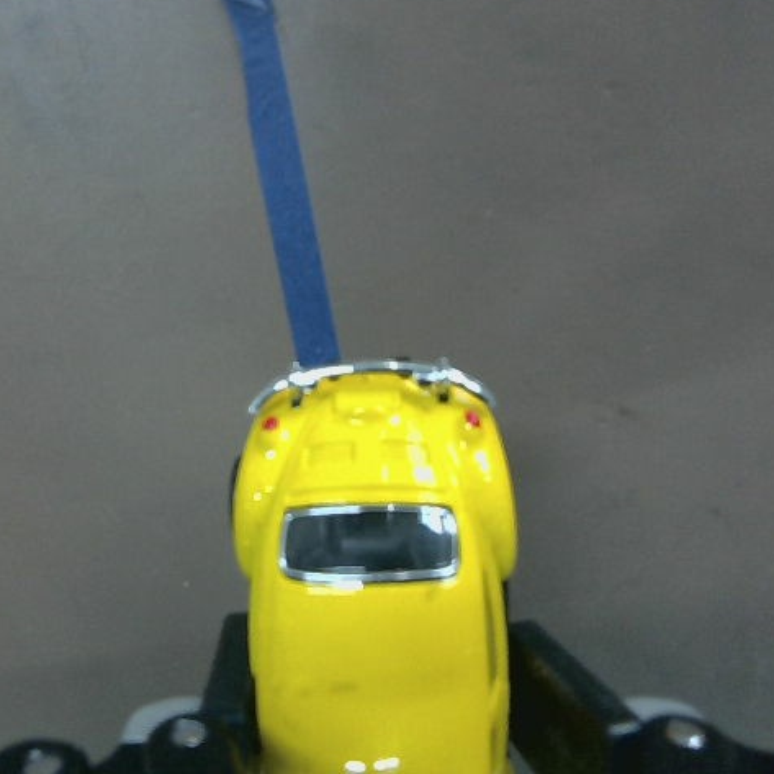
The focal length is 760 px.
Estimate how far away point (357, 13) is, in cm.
16.3
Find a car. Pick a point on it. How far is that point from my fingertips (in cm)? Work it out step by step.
Where the fingertips would meet: pixel (386, 660), depth ≈ 16.0 cm
Car: pixel (375, 527), depth ≈ 11.2 cm
Ahead = object depth − fingertip depth = 11.2 − 16.0 = -4.8 cm
Right of the fingertips ≈ -0.5 cm
Down from the fingertips ≈ -3.8 cm
Distance = √(ahead² + right² + down²) = √((-4.8)² + (-0.5)² + (-3.8)²) = 6.1 cm
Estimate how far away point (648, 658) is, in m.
0.18
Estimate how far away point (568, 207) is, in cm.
16.6
